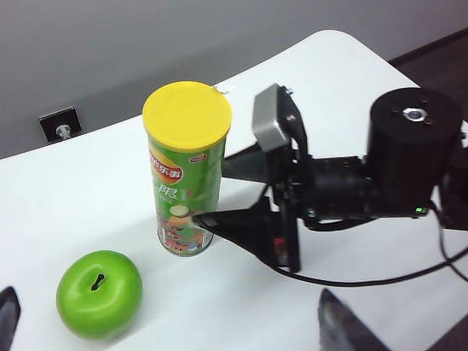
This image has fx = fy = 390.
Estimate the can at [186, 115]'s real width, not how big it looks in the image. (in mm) Looks like 61 mm.
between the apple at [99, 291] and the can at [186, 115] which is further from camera The apple, by depth.
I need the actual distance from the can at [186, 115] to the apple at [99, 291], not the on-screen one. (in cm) I get 18 cm.
